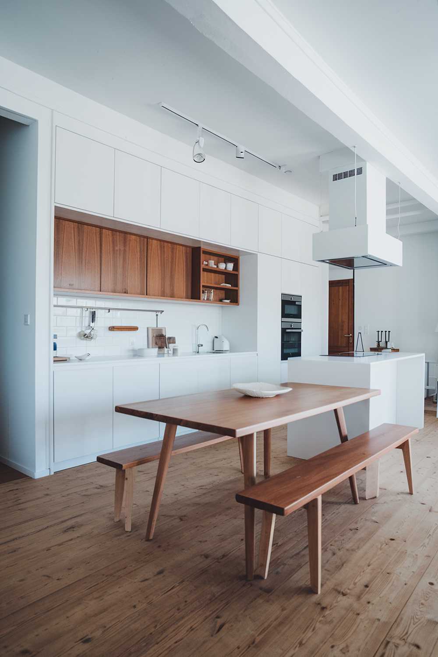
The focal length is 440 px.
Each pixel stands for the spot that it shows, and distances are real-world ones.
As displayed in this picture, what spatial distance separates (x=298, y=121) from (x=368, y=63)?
903mm

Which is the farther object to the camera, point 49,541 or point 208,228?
point 208,228

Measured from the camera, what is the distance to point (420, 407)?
14.8 feet

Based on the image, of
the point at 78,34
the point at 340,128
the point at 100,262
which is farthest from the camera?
the point at 100,262

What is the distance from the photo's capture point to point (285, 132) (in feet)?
13.2

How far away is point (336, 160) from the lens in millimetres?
4445

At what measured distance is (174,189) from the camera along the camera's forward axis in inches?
169

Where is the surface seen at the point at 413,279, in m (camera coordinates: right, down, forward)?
(3.32, -0.84, 7.47)

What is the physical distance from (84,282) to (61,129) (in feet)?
4.06

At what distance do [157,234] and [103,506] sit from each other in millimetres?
2605

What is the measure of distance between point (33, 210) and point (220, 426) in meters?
2.36

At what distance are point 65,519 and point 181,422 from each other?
3.66 ft

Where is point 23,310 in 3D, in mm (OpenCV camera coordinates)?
(-1480, -135, 3311)

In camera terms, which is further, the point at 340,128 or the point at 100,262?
the point at 100,262

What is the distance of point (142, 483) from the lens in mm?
3057

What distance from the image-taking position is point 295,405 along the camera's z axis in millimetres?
2334

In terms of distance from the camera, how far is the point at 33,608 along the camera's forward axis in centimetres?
171

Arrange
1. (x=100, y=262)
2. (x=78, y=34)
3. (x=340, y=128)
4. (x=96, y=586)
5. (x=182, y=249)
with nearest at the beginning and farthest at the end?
(x=96, y=586)
(x=78, y=34)
(x=340, y=128)
(x=100, y=262)
(x=182, y=249)

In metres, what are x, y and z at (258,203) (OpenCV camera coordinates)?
(0.48, -1.53, 5.34)

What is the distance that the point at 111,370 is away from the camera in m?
3.62

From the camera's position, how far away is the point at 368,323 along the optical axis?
8.00 meters

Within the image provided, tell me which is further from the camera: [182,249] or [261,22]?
[182,249]

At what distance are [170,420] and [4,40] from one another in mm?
2672
